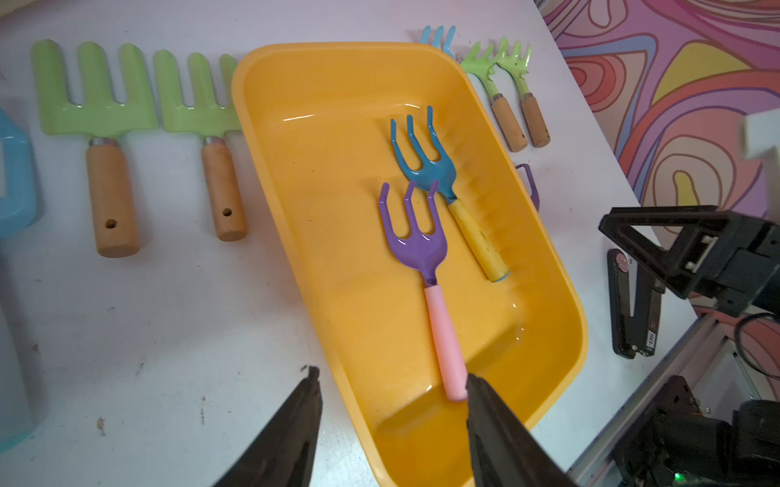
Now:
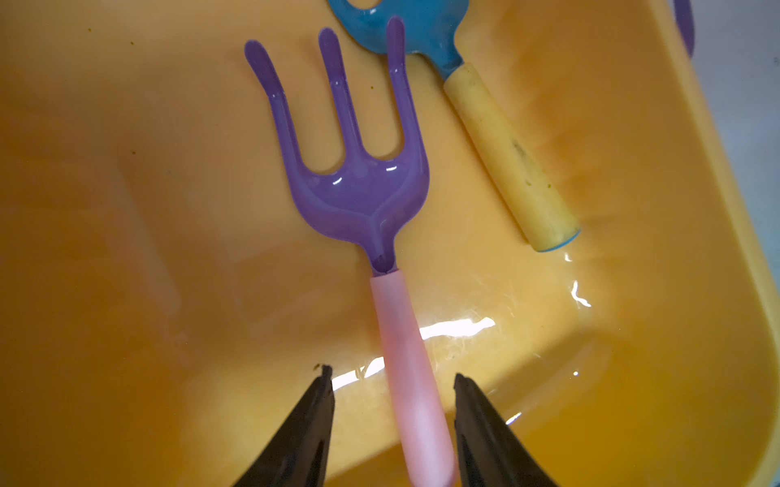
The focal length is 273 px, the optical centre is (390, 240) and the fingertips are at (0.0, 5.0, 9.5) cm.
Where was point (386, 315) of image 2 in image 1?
[433, 306]
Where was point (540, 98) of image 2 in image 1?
[488, 215]
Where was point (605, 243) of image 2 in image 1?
[520, 278]
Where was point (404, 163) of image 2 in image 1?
[436, 236]
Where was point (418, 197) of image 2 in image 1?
[443, 253]
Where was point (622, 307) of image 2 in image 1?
[530, 308]
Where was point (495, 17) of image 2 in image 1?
[467, 180]
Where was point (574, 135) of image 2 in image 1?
[502, 232]
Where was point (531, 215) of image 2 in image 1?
[489, 264]
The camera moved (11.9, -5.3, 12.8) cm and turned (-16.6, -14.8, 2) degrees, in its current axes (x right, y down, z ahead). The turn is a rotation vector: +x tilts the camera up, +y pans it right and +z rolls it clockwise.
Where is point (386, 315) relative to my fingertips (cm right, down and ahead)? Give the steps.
In image 1: (433, 306)
Lens distortion: small
With the camera's turn undone = (433, 306) rotated by (16.6, 14.8, -2) degrees = (509, 224)
Disparity in x = 509 - 386 = 123 px
Pixels from centre = 509 - 390 = 119 px
Depth = (focal length * move right - pixels from centre * move ahead) / disparity = (273 * 11.9 - 119 * 12.8) / 123 = (3248.7 - 1523.2) / 123 = 1725.5 / 123 = 14.0 cm
Right of the camera ≈ -0.2 cm
Down from the camera ≈ 3.7 cm
From the fingertips = (right, down, depth) - fingertips = (-0.2, 3.7, 14.0) - (0.0, 5.0, 9.5) = (-0.2, -1.3, 4.5) cm
Between the fingers? no
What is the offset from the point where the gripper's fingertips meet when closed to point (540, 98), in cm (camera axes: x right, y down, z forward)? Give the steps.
In image 1: (488, 215)
Lens distortion: small
With the camera's turn undone = (488, 215) rotated by (16.6, 14.8, -2) degrees = (588, 114)
Disparity in x = 588 - 540 = 48 px
Pixels from centre = 588 - 390 = 198 px
Depth = (focal length * move right - pixels from centre * move ahead) / disparity = (273 * 11.9 - 198 * 12.8) / 48 = (3248.7 - 2534.4) / 48 = 714.3 / 48 = 14.9 cm
Right of the camera ≈ 8.2 cm
Down from the camera ≈ -7.3 cm
From the fingertips = (right, down, depth) - fingertips = (8.2, -7.3, 14.9) - (0.0, 5.0, 9.5) = (8.2, -12.3, 5.4) cm
Between the fingers? no
